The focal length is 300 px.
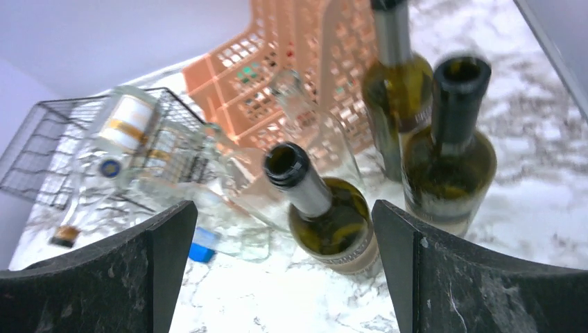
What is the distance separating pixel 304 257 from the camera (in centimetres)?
44.8

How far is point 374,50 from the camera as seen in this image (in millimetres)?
337

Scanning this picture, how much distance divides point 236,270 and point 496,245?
0.367 m

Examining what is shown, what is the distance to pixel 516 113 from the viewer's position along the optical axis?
1.428ft

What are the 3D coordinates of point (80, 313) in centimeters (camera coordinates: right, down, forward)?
(-4.9, 3.3, 6.8)

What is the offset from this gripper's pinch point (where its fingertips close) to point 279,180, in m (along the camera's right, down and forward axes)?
(-0.004, -0.012, 0.032)

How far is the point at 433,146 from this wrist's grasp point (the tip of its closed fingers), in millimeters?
136

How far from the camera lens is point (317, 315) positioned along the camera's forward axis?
0.407 meters

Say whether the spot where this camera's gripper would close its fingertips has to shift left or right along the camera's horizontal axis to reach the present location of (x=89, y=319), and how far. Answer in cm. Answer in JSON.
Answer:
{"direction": "left", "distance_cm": 4.4}

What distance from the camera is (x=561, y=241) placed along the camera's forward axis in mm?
352

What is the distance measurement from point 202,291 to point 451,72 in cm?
46.6

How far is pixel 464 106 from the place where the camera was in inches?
6.73

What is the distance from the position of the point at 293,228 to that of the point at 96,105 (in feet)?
2.772

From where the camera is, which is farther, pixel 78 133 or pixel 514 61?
pixel 78 133

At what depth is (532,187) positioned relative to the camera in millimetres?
387

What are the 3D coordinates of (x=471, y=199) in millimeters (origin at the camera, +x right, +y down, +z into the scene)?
(142, 25, 240)

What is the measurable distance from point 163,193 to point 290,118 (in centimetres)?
14.5

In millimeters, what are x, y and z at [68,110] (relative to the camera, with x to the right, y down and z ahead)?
(-676, -173, 886)

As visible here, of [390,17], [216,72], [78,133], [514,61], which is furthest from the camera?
[78,133]

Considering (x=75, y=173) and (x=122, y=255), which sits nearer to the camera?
(x=122, y=255)

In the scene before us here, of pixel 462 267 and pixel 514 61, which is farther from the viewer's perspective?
pixel 514 61

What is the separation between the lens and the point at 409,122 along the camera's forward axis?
1.024 feet

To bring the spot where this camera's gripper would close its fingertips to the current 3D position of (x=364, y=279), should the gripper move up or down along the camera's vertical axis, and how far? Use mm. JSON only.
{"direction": "down", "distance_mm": 132}

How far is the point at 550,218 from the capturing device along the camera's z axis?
1.200 ft

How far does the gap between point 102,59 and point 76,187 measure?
514mm

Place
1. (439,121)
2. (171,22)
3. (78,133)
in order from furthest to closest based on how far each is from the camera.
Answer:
(78,133), (171,22), (439,121)

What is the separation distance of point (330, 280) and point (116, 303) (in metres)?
0.373
